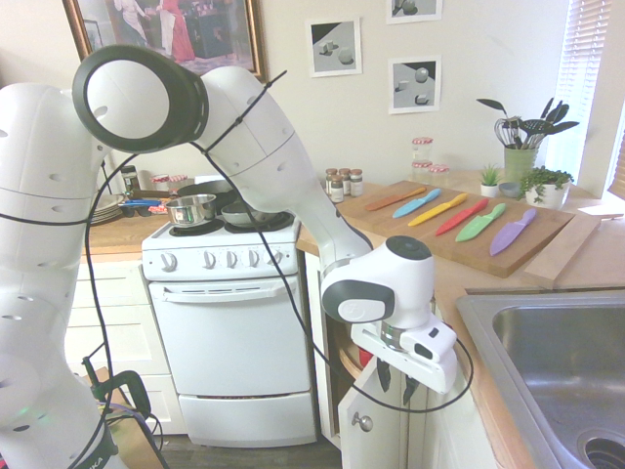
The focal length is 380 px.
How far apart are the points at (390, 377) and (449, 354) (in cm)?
17.5
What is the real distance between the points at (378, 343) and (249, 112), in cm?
46.3
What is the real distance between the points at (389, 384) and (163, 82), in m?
0.662
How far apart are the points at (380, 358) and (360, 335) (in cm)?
5.5
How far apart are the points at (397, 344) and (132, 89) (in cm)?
51.3
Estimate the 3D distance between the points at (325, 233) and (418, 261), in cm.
16.8
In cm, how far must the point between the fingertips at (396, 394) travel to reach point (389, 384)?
2.3
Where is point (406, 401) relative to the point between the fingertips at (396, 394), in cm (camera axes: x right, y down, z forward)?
1.1, 0.0, -3.1
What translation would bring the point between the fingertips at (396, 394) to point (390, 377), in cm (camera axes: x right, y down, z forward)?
-1.3, -3.1, 0.4
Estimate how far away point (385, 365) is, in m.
0.716
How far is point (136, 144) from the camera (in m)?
0.367
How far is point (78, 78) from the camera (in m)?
0.340
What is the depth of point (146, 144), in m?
0.371
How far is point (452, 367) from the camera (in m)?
0.612
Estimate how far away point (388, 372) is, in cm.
73.4
